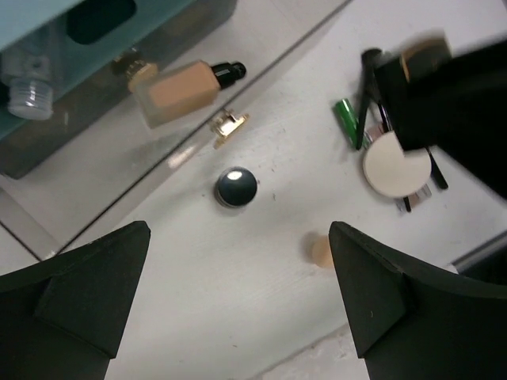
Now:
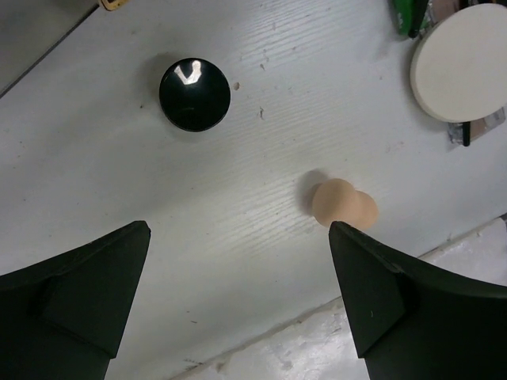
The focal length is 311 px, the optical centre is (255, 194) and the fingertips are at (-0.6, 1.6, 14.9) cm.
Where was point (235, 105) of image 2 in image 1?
[258, 192]
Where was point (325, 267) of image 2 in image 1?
[328, 303]
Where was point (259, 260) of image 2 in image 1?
[279, 297]
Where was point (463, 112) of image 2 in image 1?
[399, 189]
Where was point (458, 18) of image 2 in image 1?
[385, 137]
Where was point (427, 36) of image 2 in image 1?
[369, 148]
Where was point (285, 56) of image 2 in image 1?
[286, 164]
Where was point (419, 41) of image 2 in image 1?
[365, 151]
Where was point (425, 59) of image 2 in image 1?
[370, 161]
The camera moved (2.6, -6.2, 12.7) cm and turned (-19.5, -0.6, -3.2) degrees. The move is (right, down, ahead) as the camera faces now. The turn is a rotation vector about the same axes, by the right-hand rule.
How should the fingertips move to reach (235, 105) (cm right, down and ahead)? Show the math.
Match in image 1: (258, 192)
Lens distortion: small
Without the rotation = (258, 192) rotated by (19.5, 0.6, 3.2) degrees = (265, 82)
Shift in x = 265 - 235 = 30 px
Pixels from centre = 265 - 255 = 10 px
Depth = (focal length * move right - pixels from centre * move ahead) / shift = (311 * 2.6 - 10 * 12.7) / 30 = (808.6 - 127) / 30 = 681.6 / 30 = 22.7 cm
Right of the camera = (x - centre x) * depth / focal length = (235 - 255) * 22.7 / 311 = -1.5 cm
Down from the camera = (y - centre y) * depth / focal length = (105 - 194) * 22.7 / 311 = -6.5 cm
Offset = (right, down, depth) - fingertips = (-1.5, -6.5, 22.7) - (-0.6, 1.6, 14.9) = (-0.9, -8.1, 7.8) cm
Would the fingertips close on that exact spot? no
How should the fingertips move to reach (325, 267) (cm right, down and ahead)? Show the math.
Match in image 1: (328, 303)
Lens distortion: small
Without the rotation = (328, 303) rotated by (19.5, 0.6, 3.2) degrees = (324, 197)
Shift in y = 197 - 267 = -70 px
Pixels from centre = 197 - 194 = 3 px
Depth = (focal length * move down - pixels from centre * move ahead) / shift = (311 * (-6.2) - 3 * 12.7) / (-70) = (-1928.2 - 38.1) / (-70) = -1966.3 / (-70) = 28.1 cm
Right of the camera = (x - centre x) * depth / focal length = (325 - 255) * 28.1 / 311 = 6.3 cm
Down from the camera = (y - centre y) * depth / focal length = (267 - 194) * 28.1 / 311 = 6.6 cm
Offset = (right, down, depth) - fingertips = (6.3, 6.6, 28.1) - (-0.6, 1.6, 14.9) = (6.9, 5.0, 13.2) cm
Would the fingertips close on that exact spot? no
